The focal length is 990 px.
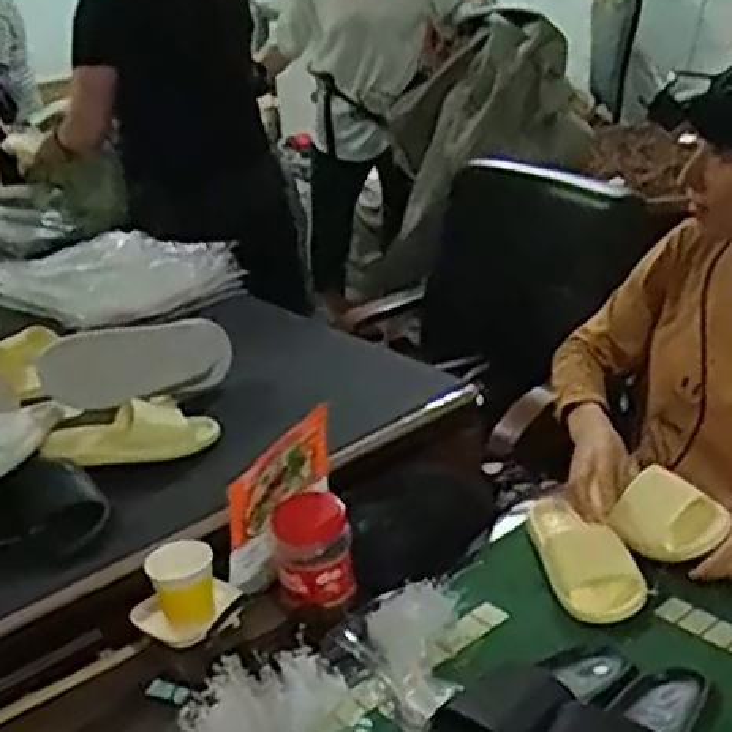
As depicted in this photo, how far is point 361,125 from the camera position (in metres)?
2.433

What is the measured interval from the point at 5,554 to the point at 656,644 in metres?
0.710

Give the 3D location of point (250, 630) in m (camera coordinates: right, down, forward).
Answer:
(-0.127, 0.291, 1.079)

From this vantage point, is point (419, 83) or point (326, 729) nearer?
point (326, 729)

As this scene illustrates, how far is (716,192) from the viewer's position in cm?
114.9

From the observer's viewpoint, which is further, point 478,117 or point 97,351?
point 478,117

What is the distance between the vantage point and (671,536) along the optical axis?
1143mm

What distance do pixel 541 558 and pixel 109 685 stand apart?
0.501 meters

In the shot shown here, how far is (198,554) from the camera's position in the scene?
3.344ft

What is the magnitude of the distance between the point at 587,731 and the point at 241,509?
1.349 ft

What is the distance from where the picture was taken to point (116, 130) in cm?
207.0

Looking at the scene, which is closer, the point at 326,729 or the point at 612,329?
the point at 326,729

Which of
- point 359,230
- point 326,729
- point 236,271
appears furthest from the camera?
point 359,230

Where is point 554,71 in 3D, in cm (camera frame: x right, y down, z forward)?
(43.3, -67.8, 233.8)

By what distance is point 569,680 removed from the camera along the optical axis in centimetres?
96.4

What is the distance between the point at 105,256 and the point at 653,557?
109.6 cm

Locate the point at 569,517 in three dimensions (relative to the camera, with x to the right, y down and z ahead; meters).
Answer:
(0.242, 0.180, 1.180)

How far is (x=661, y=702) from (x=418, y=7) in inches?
77.10

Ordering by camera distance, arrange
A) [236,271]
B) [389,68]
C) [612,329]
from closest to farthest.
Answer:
[612,329] → [236,271] → [389,68]

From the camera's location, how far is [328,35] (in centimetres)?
259.3

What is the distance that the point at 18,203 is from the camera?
190.1 centimetres

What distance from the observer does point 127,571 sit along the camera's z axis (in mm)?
1085

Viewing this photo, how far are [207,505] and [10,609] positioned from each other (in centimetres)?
24.9
